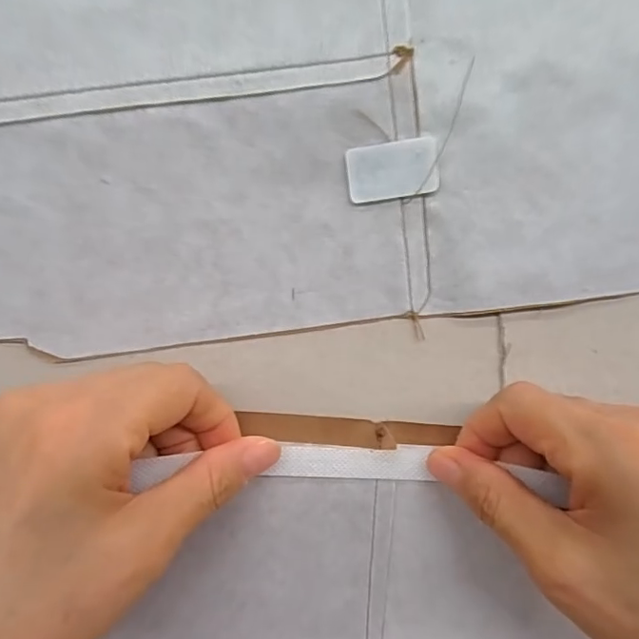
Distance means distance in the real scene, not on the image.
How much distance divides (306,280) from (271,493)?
0.280 feet

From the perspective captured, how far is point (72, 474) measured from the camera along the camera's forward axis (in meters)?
0.14

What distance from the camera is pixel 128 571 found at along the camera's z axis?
0.15 m

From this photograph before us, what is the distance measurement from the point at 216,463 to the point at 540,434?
109 mm

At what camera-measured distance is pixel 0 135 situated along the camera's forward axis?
0.21 meters

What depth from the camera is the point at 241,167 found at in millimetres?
210

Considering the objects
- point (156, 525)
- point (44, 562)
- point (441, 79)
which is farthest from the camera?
point (441, 79)

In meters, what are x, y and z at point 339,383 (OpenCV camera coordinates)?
(0.008, 0.027, 0.214)

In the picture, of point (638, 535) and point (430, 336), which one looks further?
point (430, 336)

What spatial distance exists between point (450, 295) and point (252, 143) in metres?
0.09

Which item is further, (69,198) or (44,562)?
(69,198)

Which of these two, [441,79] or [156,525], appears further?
[441,79]

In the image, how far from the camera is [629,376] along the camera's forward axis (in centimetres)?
21.7

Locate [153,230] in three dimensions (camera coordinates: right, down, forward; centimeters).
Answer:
(-6.1, -3.1, 20.8)

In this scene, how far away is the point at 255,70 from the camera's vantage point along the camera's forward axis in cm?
20.7

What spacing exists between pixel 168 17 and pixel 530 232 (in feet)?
0.49

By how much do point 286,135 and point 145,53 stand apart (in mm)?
55

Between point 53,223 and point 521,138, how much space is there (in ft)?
0.57

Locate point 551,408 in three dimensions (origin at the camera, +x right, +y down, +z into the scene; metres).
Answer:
(0.074, 0.029, 0.167)

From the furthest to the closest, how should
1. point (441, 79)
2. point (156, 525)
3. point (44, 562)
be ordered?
point (441, 79), point (156, 525), point (44, 562)

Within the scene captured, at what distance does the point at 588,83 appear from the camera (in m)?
0.21

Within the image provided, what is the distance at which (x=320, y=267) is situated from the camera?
21.4 centimetres

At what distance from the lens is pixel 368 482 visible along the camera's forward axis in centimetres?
21.0
